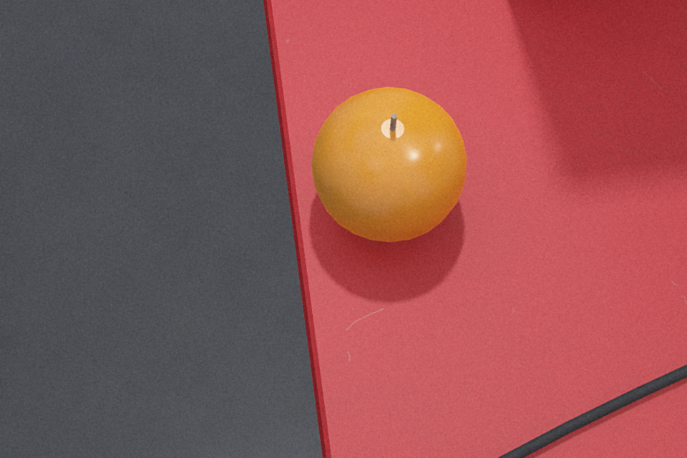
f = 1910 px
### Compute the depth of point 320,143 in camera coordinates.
79.7 centimeters

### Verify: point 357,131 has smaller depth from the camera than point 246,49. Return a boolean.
True

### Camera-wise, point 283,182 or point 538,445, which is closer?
Point 538,445

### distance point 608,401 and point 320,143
16.0 centimeters

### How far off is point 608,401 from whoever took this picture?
79.1 centimeters

